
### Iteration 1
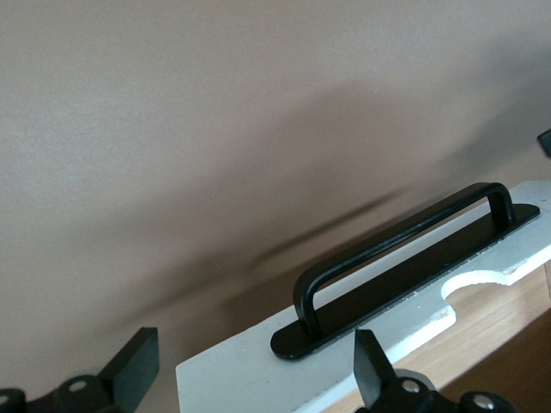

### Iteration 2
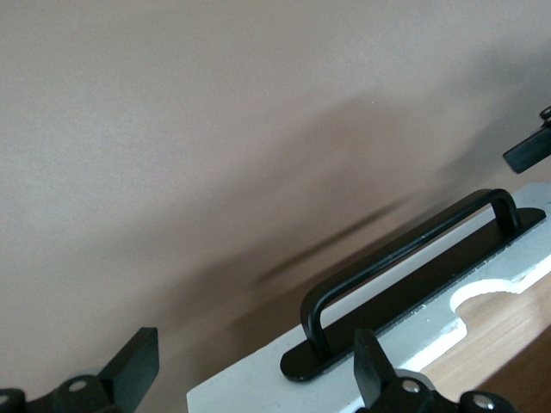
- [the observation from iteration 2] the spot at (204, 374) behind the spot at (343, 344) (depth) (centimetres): 12.7
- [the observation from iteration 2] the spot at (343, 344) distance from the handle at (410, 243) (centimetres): 7.3
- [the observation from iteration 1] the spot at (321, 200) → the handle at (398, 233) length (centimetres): 14.9
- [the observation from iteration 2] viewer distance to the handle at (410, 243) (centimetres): 20.3
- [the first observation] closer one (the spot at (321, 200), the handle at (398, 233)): handle at (398, 233)
